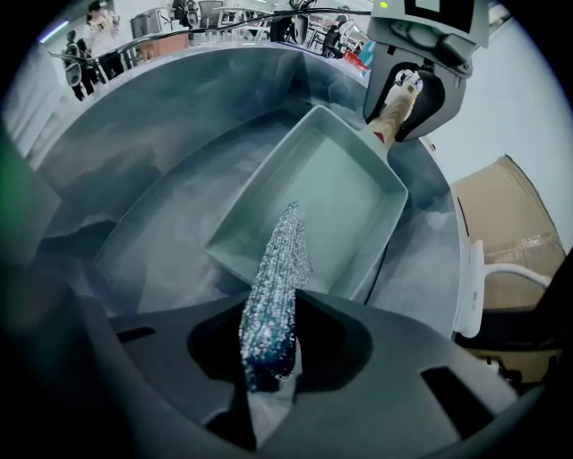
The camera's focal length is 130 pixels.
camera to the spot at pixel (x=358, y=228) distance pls About 16.3 centimetres
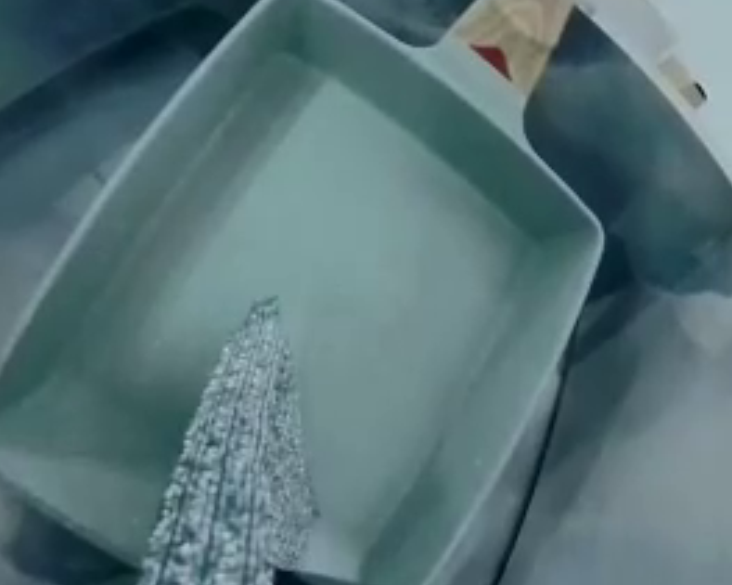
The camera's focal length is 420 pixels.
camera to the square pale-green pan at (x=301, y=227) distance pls About 16.1 centimetres
